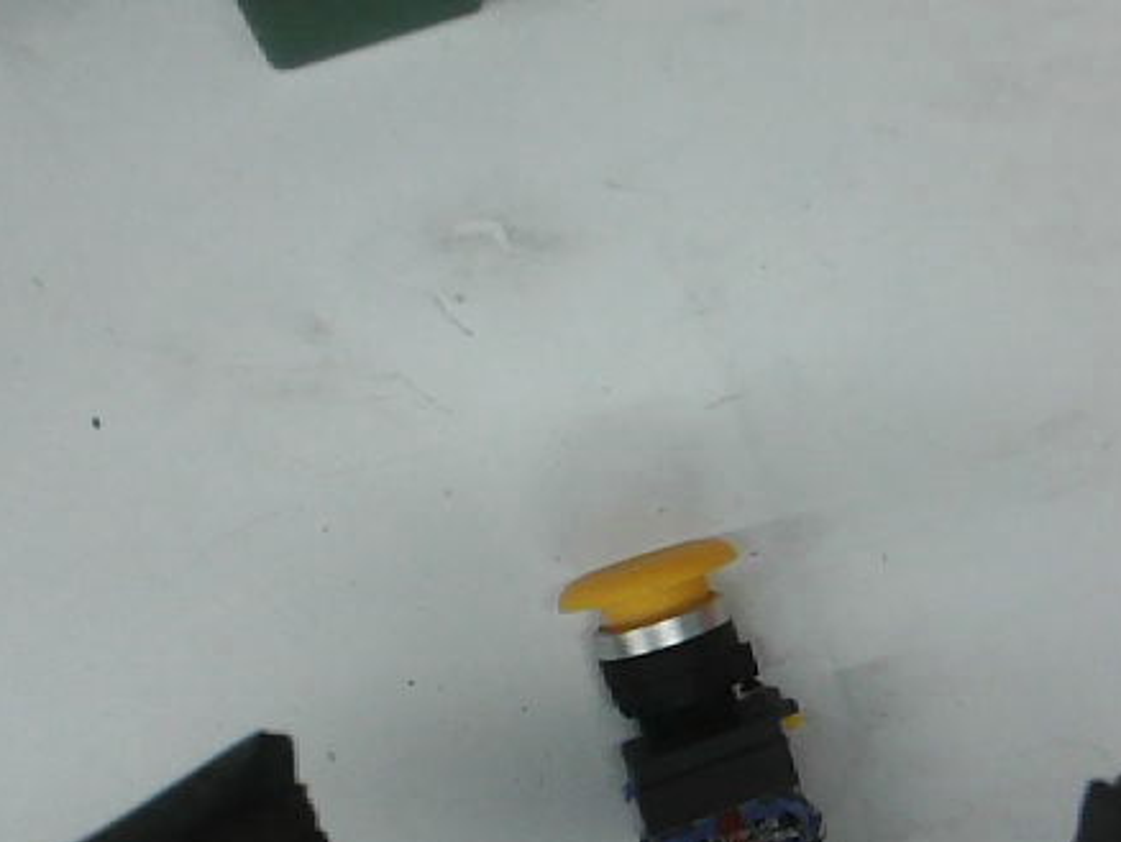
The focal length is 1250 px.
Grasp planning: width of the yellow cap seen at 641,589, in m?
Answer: 0.014 meters
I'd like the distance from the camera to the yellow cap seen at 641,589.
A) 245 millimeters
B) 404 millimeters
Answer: A
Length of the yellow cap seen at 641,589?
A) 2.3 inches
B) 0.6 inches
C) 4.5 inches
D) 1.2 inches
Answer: D
